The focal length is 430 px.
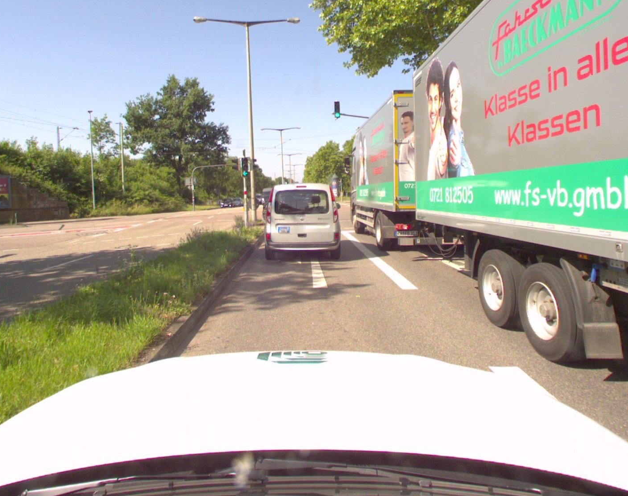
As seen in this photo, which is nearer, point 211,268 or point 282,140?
point 211,268

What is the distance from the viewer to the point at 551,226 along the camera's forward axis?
3.81 metres

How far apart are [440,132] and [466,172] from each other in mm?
1153

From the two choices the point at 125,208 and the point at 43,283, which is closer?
the point at 43,283

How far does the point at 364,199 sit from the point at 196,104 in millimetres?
62903

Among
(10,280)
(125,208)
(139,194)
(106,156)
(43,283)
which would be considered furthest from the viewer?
(106,156)

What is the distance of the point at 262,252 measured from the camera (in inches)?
433

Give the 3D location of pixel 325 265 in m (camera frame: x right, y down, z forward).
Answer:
(0.21, 0.35, 9.25)

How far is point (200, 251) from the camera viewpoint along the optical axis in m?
9.83

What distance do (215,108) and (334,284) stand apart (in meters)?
69.9

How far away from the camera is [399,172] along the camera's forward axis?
9273 mm

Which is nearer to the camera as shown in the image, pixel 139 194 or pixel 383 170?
pixel 383 170

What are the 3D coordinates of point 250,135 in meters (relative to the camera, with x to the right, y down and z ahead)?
(-3.18, -5.56, 20.83)

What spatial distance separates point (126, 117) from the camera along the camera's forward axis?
6384 cm

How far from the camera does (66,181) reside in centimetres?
4085

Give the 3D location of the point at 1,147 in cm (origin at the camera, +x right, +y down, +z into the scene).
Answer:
(-2940, -921, 3790)

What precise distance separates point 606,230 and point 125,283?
598 centimetres

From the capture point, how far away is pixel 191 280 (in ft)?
19.7

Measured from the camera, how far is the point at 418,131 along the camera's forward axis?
7378mm

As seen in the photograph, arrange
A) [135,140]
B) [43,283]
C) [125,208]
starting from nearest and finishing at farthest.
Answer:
[43,283] < [125,208] < [135,140]

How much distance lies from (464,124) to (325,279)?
3.53 m

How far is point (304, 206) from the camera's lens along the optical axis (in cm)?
986

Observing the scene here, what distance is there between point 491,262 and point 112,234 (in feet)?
65.0
